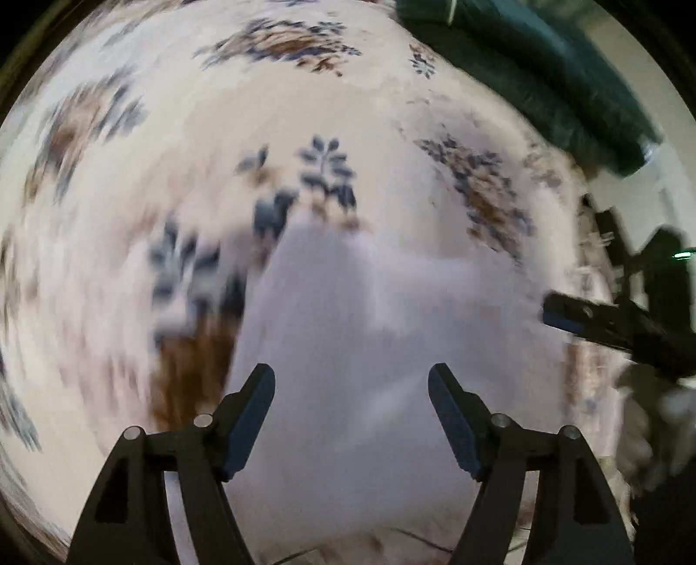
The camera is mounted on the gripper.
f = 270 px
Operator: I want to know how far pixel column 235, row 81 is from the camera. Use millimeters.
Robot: Close to 191 millimeters.
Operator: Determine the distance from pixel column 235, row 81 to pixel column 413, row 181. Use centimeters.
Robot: 22.1 centimeters
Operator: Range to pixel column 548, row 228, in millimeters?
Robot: I'd say 360 millimeters.
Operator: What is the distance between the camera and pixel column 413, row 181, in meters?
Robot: Pixel column 413, row 181 sits about 0.255 meters away.
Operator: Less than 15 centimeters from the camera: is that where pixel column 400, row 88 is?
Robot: No
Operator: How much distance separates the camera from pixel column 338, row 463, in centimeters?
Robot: It's about 18.0 centimeters away.
